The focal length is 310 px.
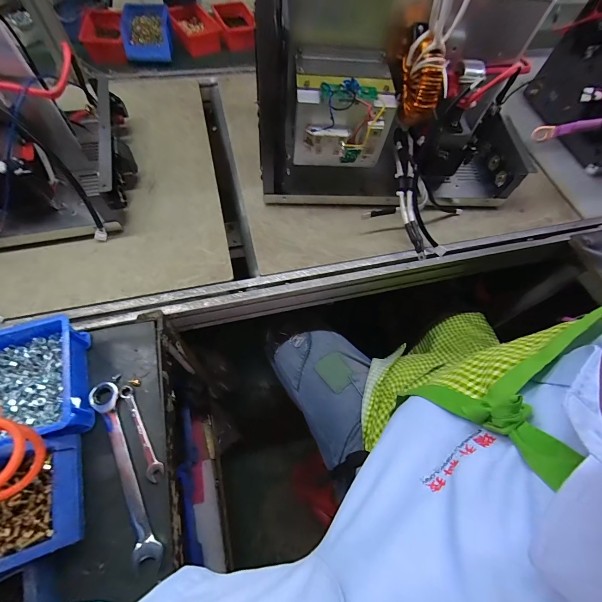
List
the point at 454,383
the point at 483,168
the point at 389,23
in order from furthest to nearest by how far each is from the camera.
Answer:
the point at 483,168 > the point at 389,23 > the point at 454,383

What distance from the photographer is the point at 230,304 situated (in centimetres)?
52.6

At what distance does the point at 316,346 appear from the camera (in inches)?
24.37

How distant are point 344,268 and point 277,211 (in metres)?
0.181

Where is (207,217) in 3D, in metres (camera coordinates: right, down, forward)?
(-0.179, -0.159, 0.591)

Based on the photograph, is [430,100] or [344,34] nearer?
[430,100]

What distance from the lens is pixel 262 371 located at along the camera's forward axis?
117.5cm

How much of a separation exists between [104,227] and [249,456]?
2.655ft

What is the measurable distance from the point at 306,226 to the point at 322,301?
14.9cm

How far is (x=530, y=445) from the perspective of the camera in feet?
0.579

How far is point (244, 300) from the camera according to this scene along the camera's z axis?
1.736 ft

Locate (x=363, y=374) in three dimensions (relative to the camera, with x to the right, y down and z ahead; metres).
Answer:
(0.122, 0.143, 0.603)

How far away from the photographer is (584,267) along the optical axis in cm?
62.7

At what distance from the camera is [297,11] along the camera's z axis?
1.650ft

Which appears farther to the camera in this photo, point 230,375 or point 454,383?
point 230,375

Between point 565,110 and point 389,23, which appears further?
point 565,110

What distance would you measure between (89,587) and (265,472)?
2.331ft

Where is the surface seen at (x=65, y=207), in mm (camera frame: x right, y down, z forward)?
(-434, -172, 570)

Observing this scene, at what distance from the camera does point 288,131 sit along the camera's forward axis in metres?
0.645

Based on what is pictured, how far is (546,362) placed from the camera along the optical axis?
23.1cm

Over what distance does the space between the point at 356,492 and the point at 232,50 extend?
1066 mm

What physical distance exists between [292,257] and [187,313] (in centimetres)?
20.8

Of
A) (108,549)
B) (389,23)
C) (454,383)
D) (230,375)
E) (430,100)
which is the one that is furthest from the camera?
(230,375)
